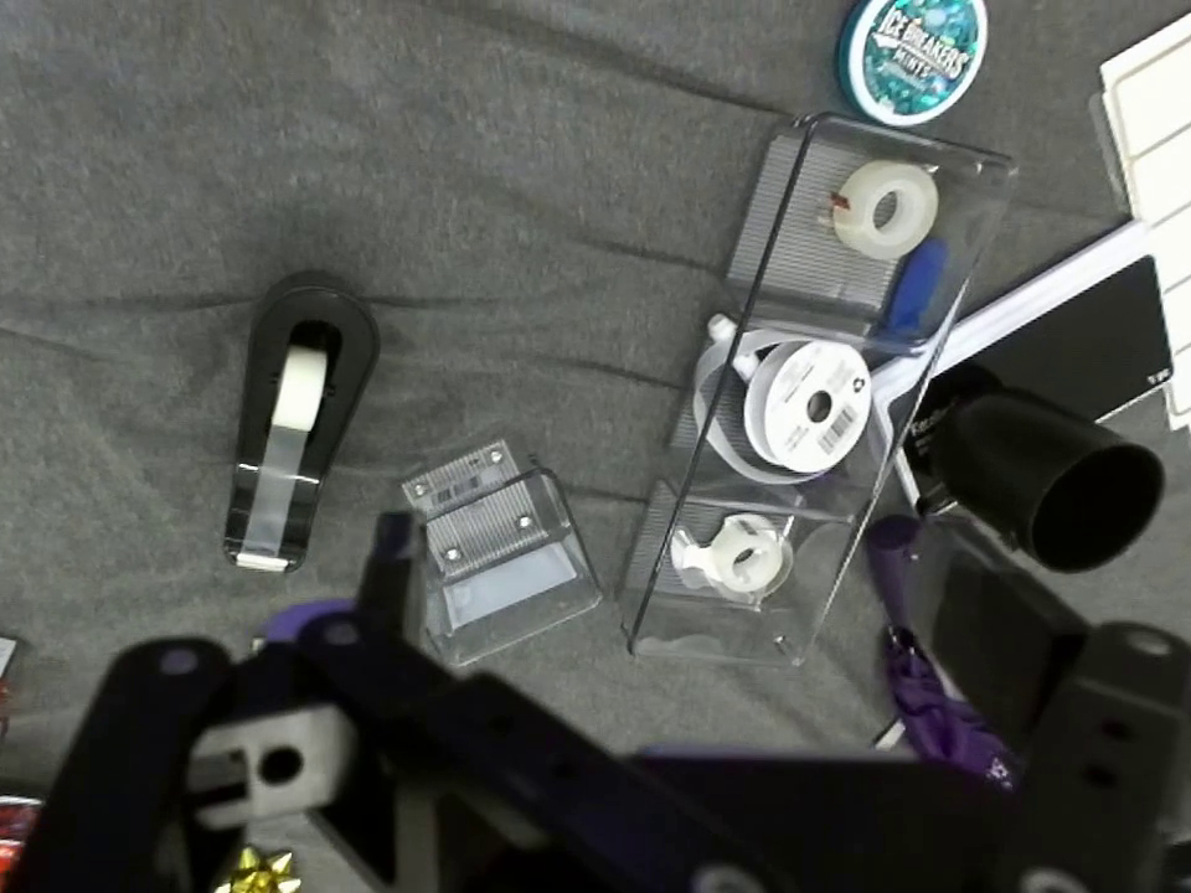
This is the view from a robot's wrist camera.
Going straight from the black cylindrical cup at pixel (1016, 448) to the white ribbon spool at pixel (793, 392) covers 0.128 m.
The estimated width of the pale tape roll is 0.061 m.
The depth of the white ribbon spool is 0.560 m.
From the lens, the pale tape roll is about 0.535 m away.
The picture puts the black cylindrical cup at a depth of 0.528 m.
